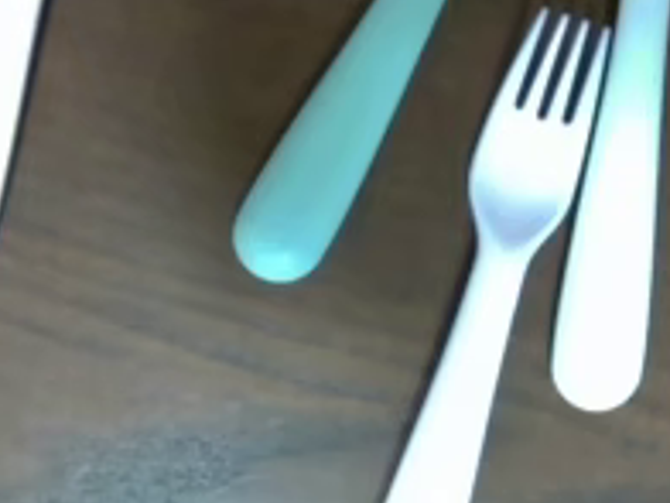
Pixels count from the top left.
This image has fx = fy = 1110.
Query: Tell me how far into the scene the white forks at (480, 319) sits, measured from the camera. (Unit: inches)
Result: 10.5 inches
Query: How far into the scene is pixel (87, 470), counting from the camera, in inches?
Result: 10.5 inches
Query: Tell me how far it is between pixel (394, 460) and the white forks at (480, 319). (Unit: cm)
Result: 4.0 centimeters
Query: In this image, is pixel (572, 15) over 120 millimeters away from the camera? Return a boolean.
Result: true
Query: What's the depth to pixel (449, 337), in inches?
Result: 10.5 inches
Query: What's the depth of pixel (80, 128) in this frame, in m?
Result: 0.269 meters
